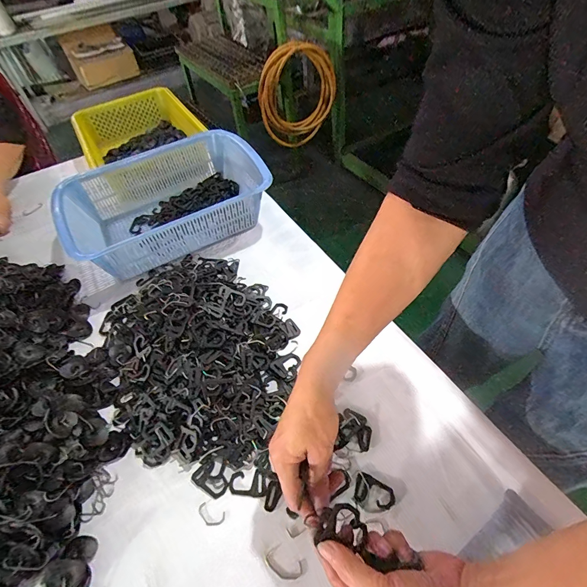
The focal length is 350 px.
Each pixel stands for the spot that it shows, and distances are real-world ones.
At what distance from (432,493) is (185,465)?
11.24 inches

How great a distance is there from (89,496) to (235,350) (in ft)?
0.769

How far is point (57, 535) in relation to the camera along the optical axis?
1.239ft

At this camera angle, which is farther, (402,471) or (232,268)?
(232,268)

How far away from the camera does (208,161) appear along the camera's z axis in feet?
2.556

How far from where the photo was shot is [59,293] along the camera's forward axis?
59.8cm

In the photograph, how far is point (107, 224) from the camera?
71.2cm

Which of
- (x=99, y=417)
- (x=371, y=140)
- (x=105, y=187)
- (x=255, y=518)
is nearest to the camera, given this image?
(x=255, y=518)

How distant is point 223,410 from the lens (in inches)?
17.50

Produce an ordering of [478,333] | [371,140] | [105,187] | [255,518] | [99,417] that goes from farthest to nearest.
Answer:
[371,140]
[105,187]
[478,333]
[99,417]
[255,518]

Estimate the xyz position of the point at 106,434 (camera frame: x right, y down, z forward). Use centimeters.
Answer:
(-23.9, 18.1, 44.9)

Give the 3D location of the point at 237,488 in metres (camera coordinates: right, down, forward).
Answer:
(-0.064, 0.225, 0.405)

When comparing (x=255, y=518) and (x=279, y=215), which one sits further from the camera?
(x=279, y=215)

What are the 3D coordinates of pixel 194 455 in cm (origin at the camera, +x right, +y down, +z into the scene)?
(-12.0, 19.7, 42.5)

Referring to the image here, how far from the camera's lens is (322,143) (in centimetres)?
189.6

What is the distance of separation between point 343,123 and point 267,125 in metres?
0.449

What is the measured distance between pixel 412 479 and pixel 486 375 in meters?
0.277

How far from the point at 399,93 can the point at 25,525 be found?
2254 mm

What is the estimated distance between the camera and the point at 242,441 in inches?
16.98

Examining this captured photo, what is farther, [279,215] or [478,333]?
[279,215]

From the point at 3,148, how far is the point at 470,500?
3.599 feet

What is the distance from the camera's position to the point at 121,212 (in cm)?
74.8

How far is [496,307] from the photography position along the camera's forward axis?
466 millimetres
